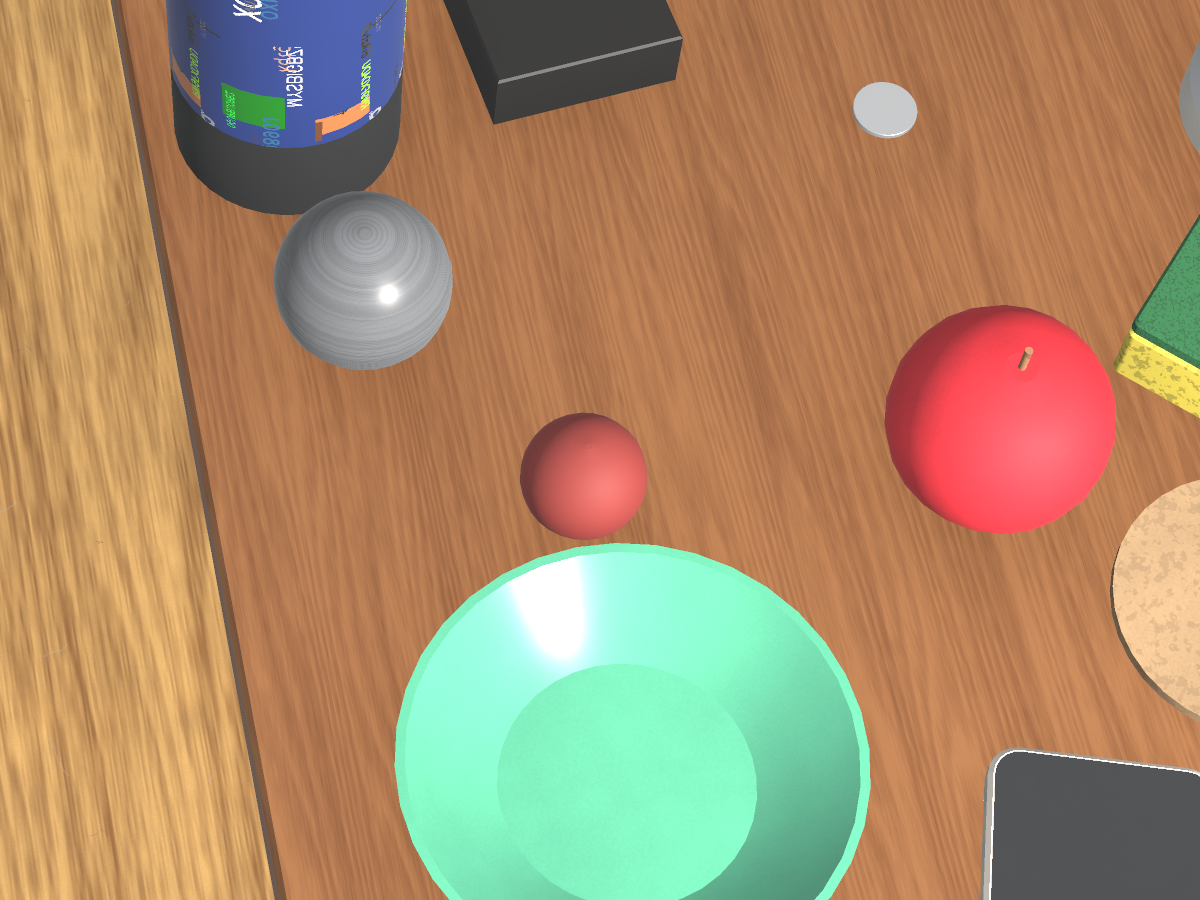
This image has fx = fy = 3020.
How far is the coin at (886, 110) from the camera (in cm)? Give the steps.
Actual span ≈ 2.2 cm
Opposite edges: (852, 110), (916, 110)
Apparent span = 916 - 852 = 64 px
Distance from the camera = focal length × actual span / apparent span = 3020 × 2.2 / 64 = 103.8 cm
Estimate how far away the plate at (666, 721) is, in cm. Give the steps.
Actual span ≈ 13.9 cm
Opposite edges: (398, 721), (862, 721)
Apparent span = 862 - 398 = 464 px
Distance from the camera = focal length × actual span / apparent span = 3020 × 13.9 / 464 = 90.5 cm
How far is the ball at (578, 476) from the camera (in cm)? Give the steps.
Actual span ≈ 3.9 cm
Opposite edges: (520, 476), (647, 476)
Apparent span = 647 - 520 = 127 px
Distance from the camera = focal length × actual span / apparent span = 3020 × 3.9 / 127 = 92.7 cm
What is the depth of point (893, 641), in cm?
94.6
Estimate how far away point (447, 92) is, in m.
1.029
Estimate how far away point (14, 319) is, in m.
1.812
